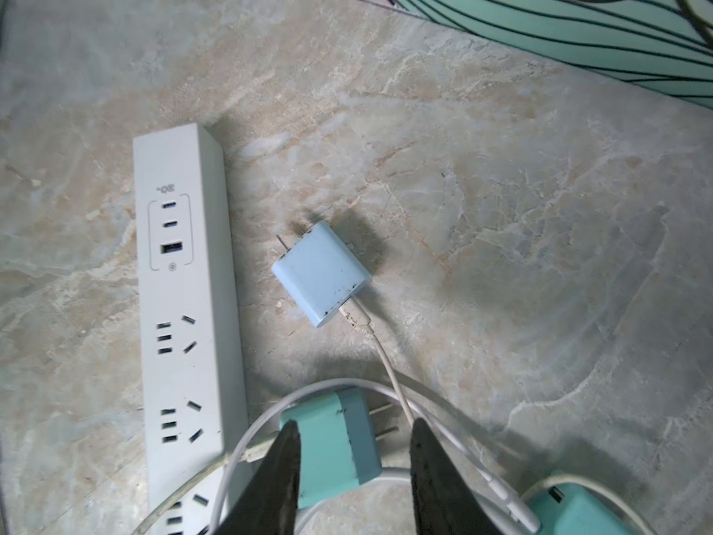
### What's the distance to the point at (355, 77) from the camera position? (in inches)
About 8.5 in

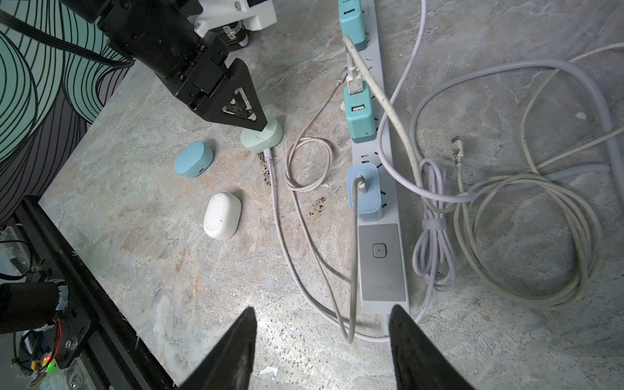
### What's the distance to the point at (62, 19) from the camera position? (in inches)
About 17.3 in

